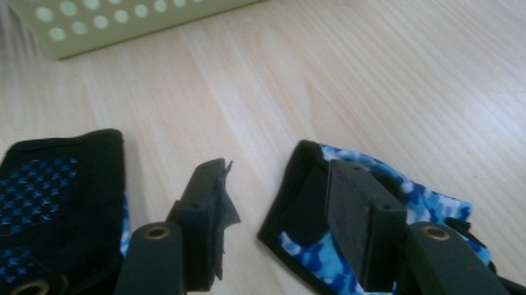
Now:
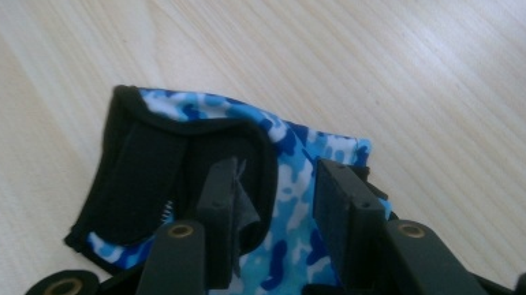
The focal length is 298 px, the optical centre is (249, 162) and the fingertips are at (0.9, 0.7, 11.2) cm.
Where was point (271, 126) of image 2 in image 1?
[402, 181]
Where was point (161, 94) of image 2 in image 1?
[332, 150]
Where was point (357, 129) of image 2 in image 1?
[459, 194]
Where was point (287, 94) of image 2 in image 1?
[405, 161]
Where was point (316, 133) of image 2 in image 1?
[430, 191]
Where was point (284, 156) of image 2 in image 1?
[411, 204]
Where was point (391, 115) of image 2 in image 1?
[486, 187]
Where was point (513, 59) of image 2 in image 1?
out of view
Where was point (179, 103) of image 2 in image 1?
[342, 156]
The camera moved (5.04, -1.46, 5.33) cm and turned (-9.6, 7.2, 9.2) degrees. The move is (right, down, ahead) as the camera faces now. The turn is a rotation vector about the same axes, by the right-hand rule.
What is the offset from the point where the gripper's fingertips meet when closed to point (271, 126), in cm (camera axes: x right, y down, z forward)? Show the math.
Match in image 1: (402, 181)
Lens distortion: small
Without the rotation = (402, 181) rotated by (9.6, -7.2, -9.2) degrees = (356, 111)
Shift in x = 356 − 271 = 85 px
Pixels from centre = 356 − 249 = 107 px
Depth = (focal length × move right − pixels from centre × move ahead) / shift = (298 × 5.04 − 107 × 5.33) / 85 = (1501.92 − 570.31) / 85 = 931.61 / 85 = 11.0 cm
Right of the camera = (x − centre x) × depth / focal length = (271 − 249) × 11.0 / 298 = 0.8 cm
Down from the camera = (y − centre y) × depth / focal length = (126 − 162) × 11.0 / 298 = -1.3 cm
From the fingertips = (right, down, depth) − fingertips = (0.8, -1.3, 11.0) − (0.9, 0.7, 11.2) = (-0.1, -2.0, -0.2) cm
Between the fingers? no
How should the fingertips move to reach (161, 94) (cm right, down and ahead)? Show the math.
Match in image 1: (332, 150)
Lens distortion: small
Without the rotation = (332, 150) rotated by (9.6, -7.2, -9.2) degrees = (287, 90)
Shift in x = 287 − 161 = 126 px
Pixels from centre = 287 − 249 = 38 px
Depth = (focal length × move right − pixels from centre × move ahead) / shift = (298 × 5.04 − 38 × 5.33) / 126 = (1501.92 − 202.54) / 126 = 1299.38 / 126 = 10.3 cm
Right of the camera = (x − centre x) × depth / focal length = (161 − 249) × 10.3 / 298 = -3.0 cm
Down from the camera = (y − centre y) × depth / focal length = (94 − 162) × 10.3 / 298 = -2.4 cm
From the fingertips = (right, down, depth) − fingertips = (-3.0, -2.4, 10.3) − (0.9, 0.7, 11.2) = (-3.9, -3.1, -0.9) cm
Between the fingers? no
